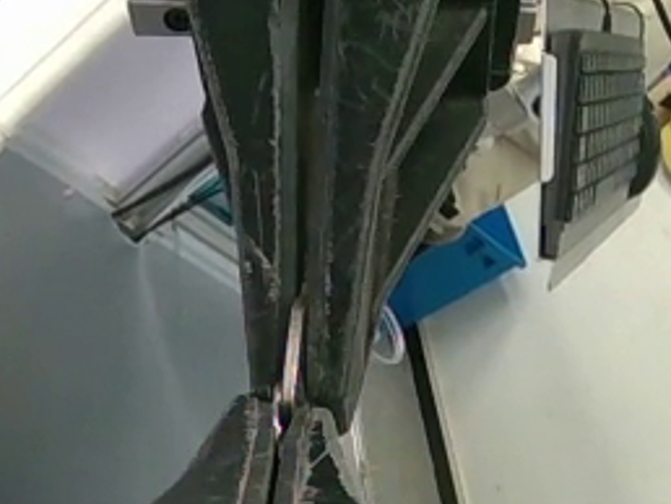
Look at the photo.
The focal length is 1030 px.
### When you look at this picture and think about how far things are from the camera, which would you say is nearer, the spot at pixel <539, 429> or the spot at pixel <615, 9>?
the spot at pixel <615, 9>

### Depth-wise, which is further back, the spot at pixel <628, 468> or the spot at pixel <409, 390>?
the spot at pixel <409, 390>

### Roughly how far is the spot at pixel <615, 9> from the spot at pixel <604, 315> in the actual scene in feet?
6.6 feet

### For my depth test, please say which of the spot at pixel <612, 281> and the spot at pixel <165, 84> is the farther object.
the spot at pixel <612, 281>

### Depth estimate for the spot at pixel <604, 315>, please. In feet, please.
8.8 feet

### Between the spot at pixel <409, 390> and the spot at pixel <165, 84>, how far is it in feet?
7.2 feet

